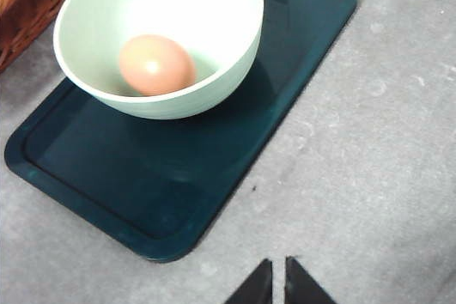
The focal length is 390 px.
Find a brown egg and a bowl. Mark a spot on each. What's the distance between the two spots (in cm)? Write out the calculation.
Brown egg: pixel (155, 63), depth ≈ 24.9 cm
Bowl: pixel (211, 50), depth ≈ 29.5 cm
Offset in the image plane ≈ 3.7 cm
Depth offset = 29.5 - 24.9 = 4.6 cm
Straight-line distance = √(offset in the image plane² + depth offset²) = √(3.7² + 4.6²) = 5.9 cm
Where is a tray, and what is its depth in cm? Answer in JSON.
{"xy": [125, 179], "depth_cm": 26.6}
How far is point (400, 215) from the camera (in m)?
0.25
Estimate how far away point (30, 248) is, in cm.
25.4
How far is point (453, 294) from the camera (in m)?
0.23
